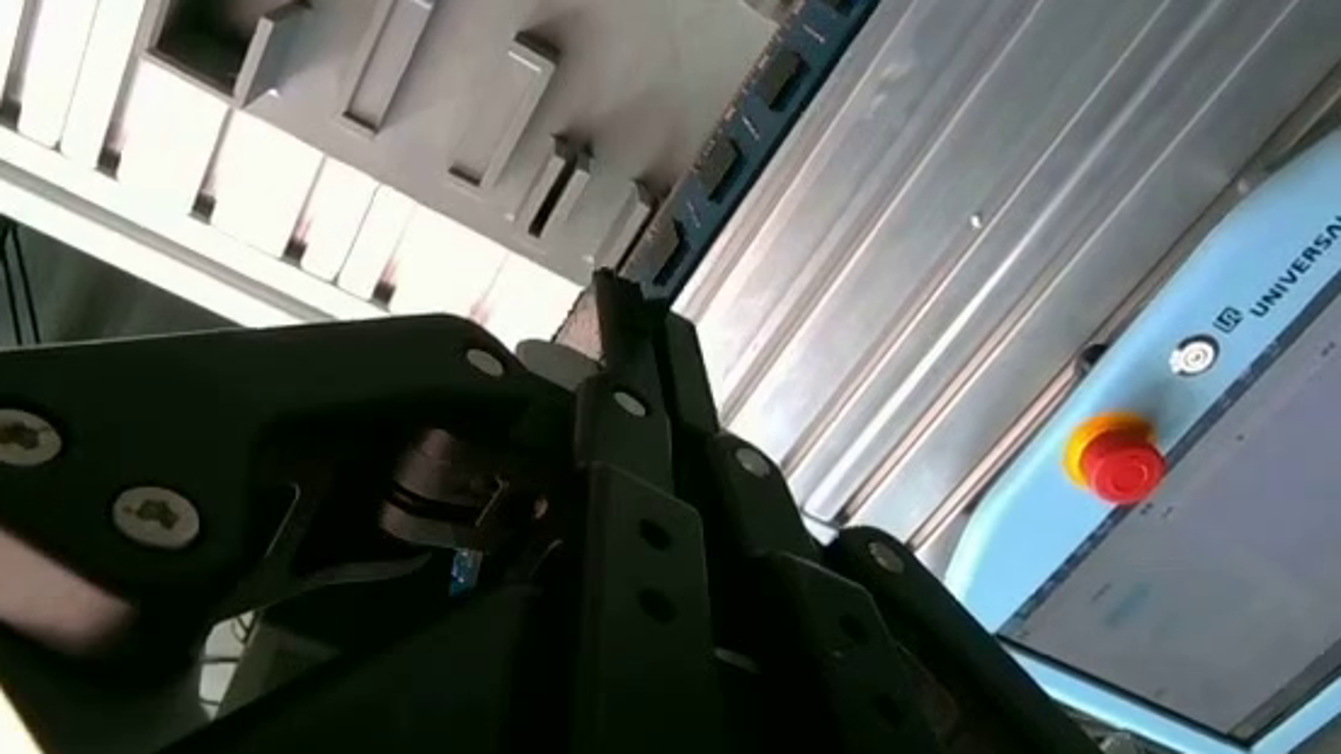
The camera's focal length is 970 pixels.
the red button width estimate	3.0 cm
